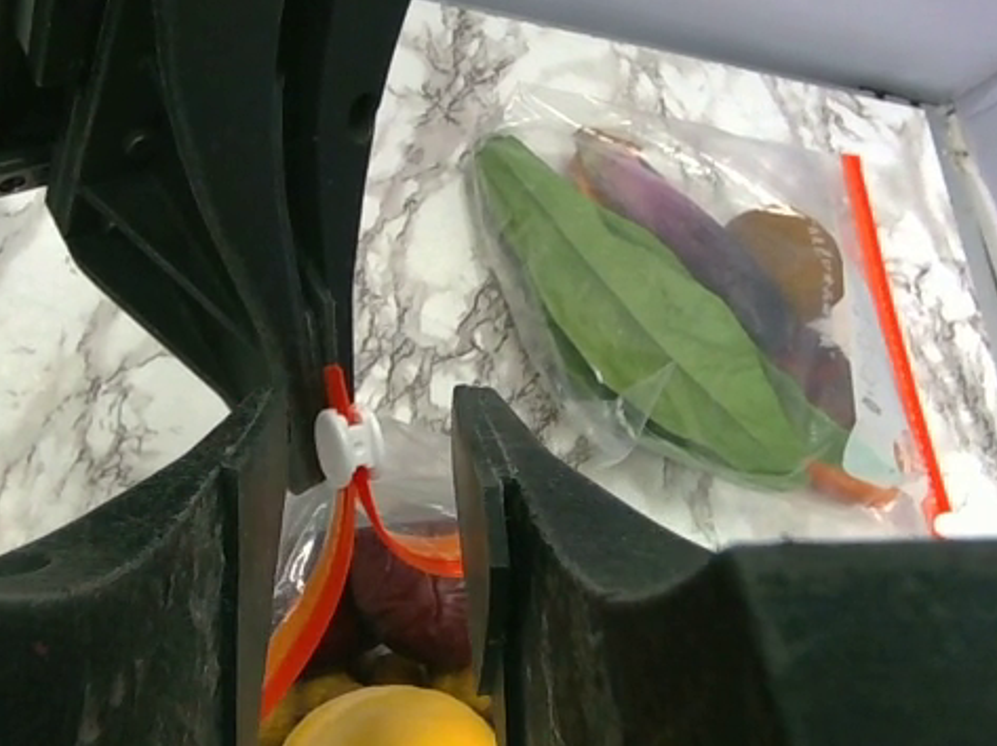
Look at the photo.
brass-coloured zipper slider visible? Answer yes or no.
no

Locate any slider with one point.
(x=344, y=447)

